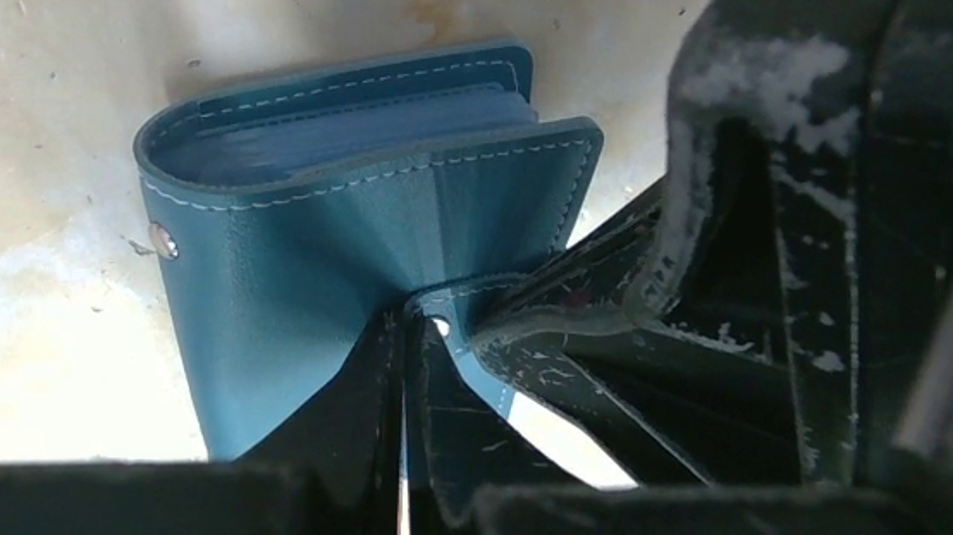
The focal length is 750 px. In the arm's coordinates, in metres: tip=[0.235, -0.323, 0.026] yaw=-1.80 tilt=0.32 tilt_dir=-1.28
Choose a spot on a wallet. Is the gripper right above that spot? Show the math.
Wallet: at (356, 184)
Where the gripper would land: (379, 271)
Error right in the picture ~ -0.008 m
Error up in the picture ~ 0.038 m
Picture right, in the arm's axes = (cos(yaw), sin(yaw)) = (cos(-1.80), sin(-1.80)) = (-0.227, -0.974)
Picture up, in the arm's axes = (-sin(yaw), cos(yaw)) = (0.974, -0.227)
Move = error right * picture right + error up * picture up = -0.008 * (-0.227, -0.974) + 0.038 * (0.974, -0.227) = (0.039, -0.001) m
New position = tip + move = (0.235, -0.323) + (0.039, -0.001) = (0.274, -0.324) m
Distance to move = sqrt(0.039**2 + (-0.001)**2) = 0.039 m
Lined up (within 0.02 m)? 0.039 >= 0.02, so no
